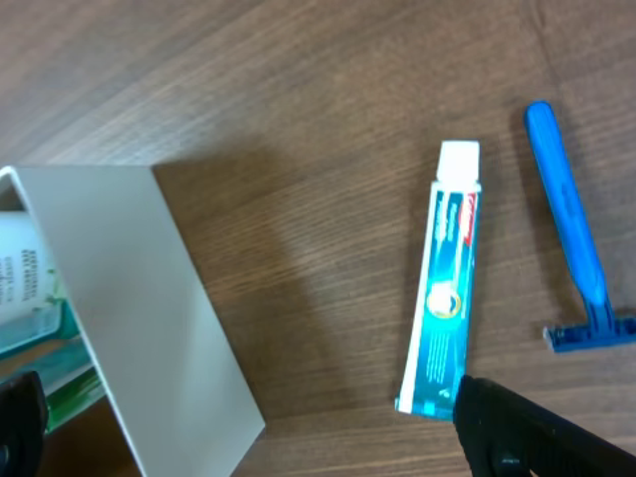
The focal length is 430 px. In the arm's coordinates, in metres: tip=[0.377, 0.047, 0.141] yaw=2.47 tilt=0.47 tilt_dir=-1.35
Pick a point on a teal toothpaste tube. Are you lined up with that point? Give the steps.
Teal toothpaste tube: at (433, 372)
Spot straight below the gripper: (364, 265)
Gap right in the picture: about 0.038 m
Gap up in the picture: about -0.050 m
Picture right, in the arm's axes = (cos(yaw), sin(yaw)) = (cos(2.47), sin(2.47)) = (-0.783, 0.622)
Picture up, in the arm's axes = (-sin(yaw), cos(yaw)) = (-0.622, -0.783)
Move = gap right * picture right + gap up * picture up = 0.038 * (-0.783, 0.622) + (-0.050) * (-0.622, -0.783) = (0.001, 0.063) m
Target = tip + move = (0.377, 0.047) + (0.001, 0.063) = (0.378, 0.110) m
Distance to move = sqrt(0.001^2 + 0.063^2) = 0.063 m
Lined up (within 0.02 m)? 0.063 >= 0.02, so no
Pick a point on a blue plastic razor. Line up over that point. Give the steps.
Blue plastic razor: at (607, 330)
Spot straight below the gripper: (364, 265)
Gap right in the picture: about 0.107 m
Gap up in the picture: about -0.017 m
Picture right, in the arm's axes = (cos(yaw), sin(yaw)) = (cos(2.47), sin(2.47)) = (-0.783, 0.622)
Picture up, in the arm's axes = (-sin(yaw), cos(yaw)) = (-0.622, -0.783)
Move = gap right * picture right + gap up * picture up = 0.107 * (-0.783, 0.622) + (-0.017) * (-0.622, -0.783) = (-0.073, 0.080) m
Target = tip + move = (0.377, 0.047) + (-0.073, 0.080) = (0.304, 0.127) m
Distance to move = sqrt((-0.073)^2 + 0.080^2) = 0.108 m
Lined up already (within 0.02 m)? 0.108 >= 0.02, so no
